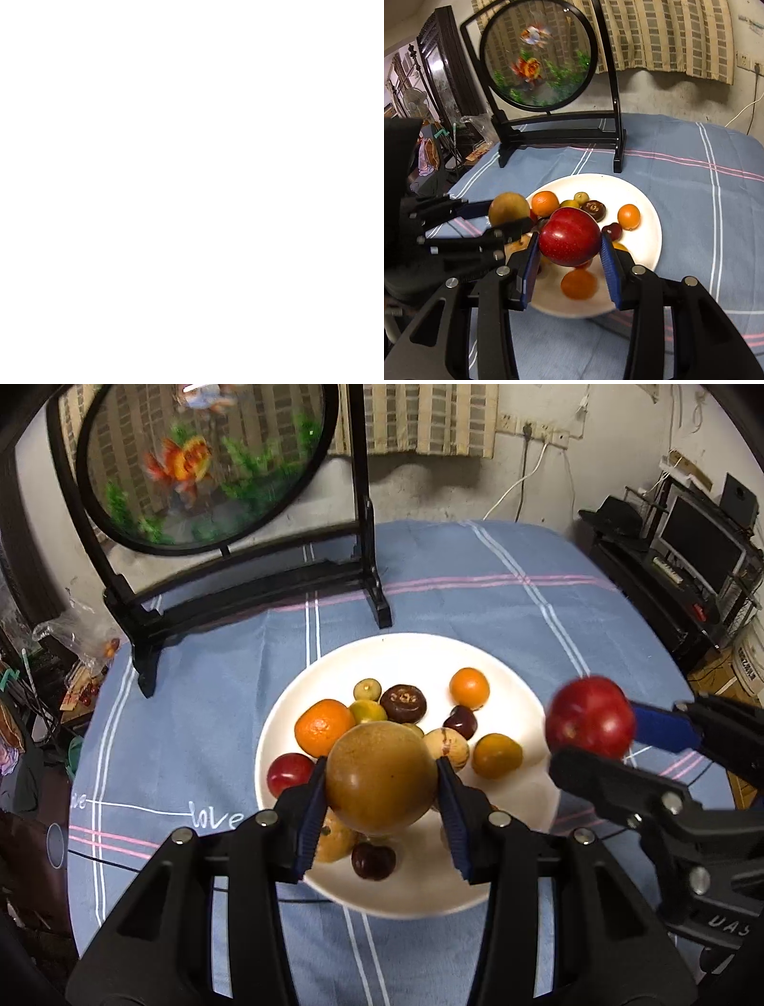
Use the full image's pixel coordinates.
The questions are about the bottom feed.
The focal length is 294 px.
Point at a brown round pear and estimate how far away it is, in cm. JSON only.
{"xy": [381, 777], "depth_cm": 9.8}
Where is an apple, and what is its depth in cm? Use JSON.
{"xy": [591, 718], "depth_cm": 8.2}
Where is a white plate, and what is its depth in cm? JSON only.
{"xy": [516, 691], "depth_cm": 25.7}
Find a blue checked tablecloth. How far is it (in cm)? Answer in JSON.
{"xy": [477, 595], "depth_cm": 36.6}
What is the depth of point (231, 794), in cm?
23.2
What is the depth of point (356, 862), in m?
0.179
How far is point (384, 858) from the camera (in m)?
0.182
